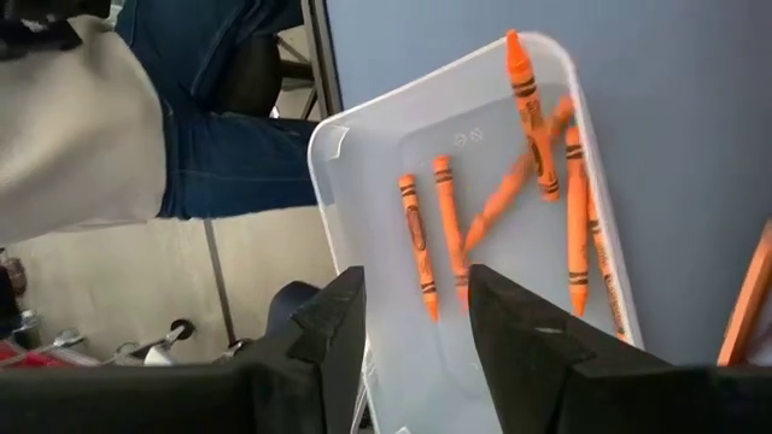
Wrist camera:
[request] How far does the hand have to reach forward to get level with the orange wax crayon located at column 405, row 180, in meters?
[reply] 0.132
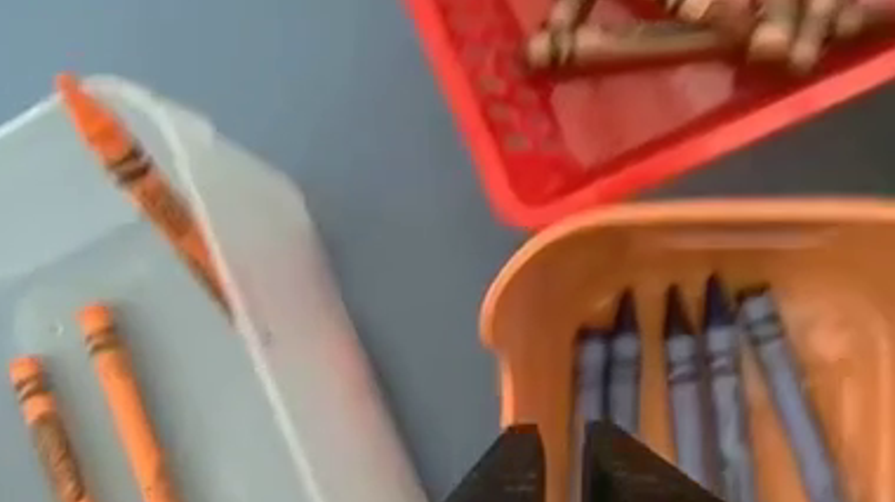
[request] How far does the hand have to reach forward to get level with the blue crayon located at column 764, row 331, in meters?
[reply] 0.078
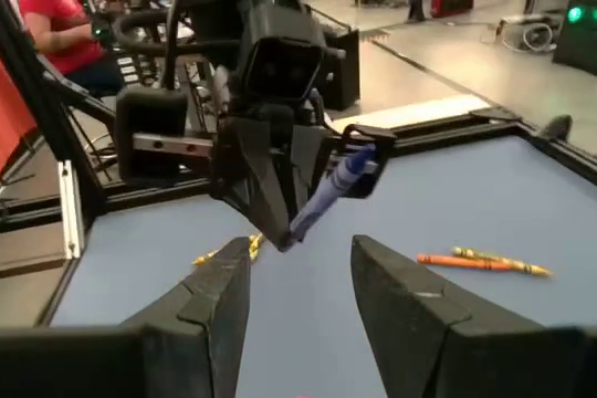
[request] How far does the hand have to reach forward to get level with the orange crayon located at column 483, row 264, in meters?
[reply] 0.248
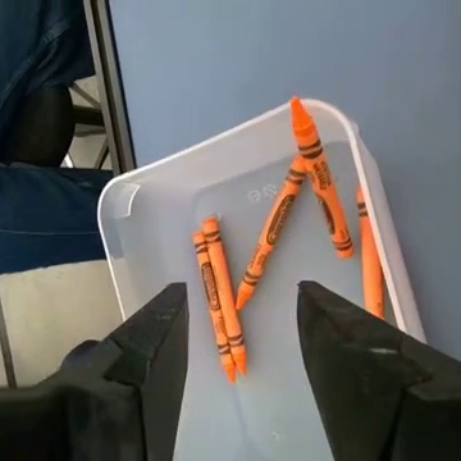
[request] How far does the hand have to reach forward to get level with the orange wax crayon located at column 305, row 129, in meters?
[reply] 0.053
